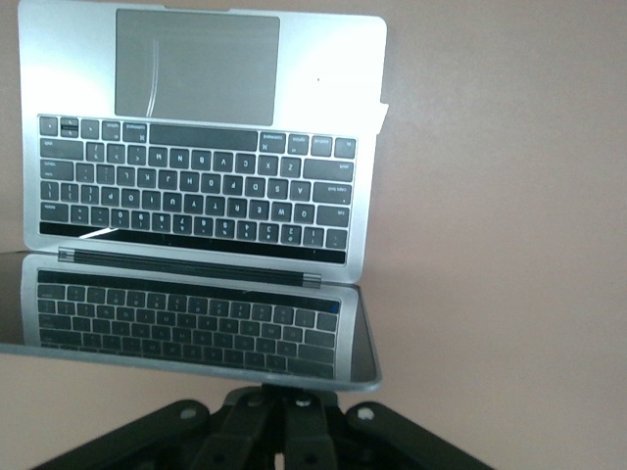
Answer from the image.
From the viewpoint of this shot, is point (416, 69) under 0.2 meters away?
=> No
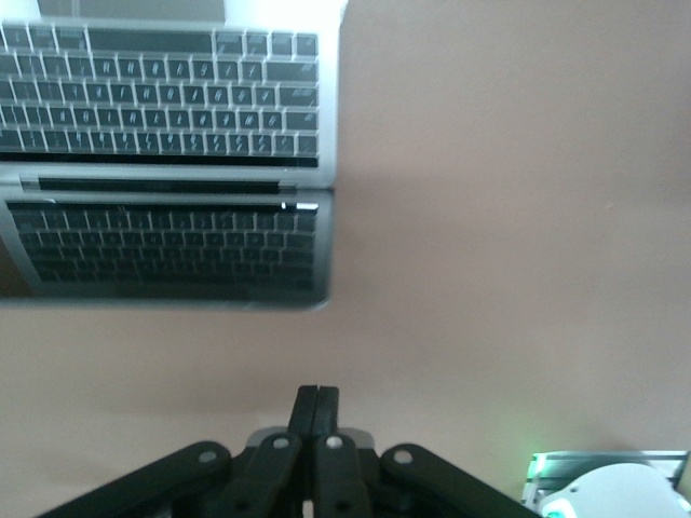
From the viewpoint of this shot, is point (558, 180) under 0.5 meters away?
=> Yes
